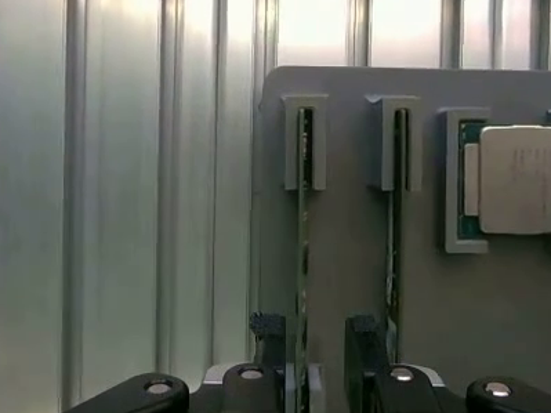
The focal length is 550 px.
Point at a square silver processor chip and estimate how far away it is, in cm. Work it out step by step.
Location: (525, 160)
Edges: (526, 126), (526, 234)
Apparent size = 234 - 126 = 108 px
Actual size ≈ 4.3 cm
Distance = focal length * actual size / apparent size = 550 * 4.3 / 108 = 21.9 cm
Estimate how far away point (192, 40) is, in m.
0.230
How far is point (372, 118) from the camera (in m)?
0.222
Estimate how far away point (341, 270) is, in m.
0.226
